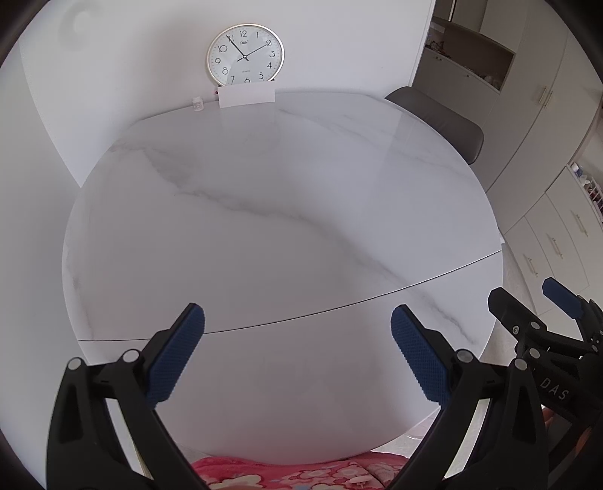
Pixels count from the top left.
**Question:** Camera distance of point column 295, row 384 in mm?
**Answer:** 307mm

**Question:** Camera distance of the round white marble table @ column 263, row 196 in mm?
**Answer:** 478mm

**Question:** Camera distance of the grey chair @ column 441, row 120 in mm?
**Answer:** 730mm

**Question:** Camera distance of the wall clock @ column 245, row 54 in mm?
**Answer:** 554mm

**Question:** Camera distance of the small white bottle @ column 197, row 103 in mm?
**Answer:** 676mm

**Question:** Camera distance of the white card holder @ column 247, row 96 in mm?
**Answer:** 667mm

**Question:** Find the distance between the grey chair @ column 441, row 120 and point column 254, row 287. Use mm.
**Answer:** 966mm

